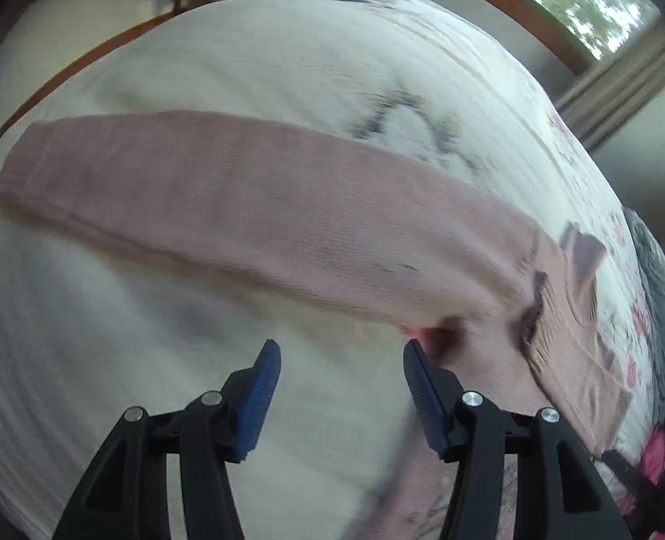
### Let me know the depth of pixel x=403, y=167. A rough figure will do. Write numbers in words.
twenty-two centimetres

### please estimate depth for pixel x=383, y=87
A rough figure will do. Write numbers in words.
twenty-four centimetres

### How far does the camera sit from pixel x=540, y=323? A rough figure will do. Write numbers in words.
twenty-two centimetres

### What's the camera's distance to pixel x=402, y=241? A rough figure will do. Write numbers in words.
twenty centimetres

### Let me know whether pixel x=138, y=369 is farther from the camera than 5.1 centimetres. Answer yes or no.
yes

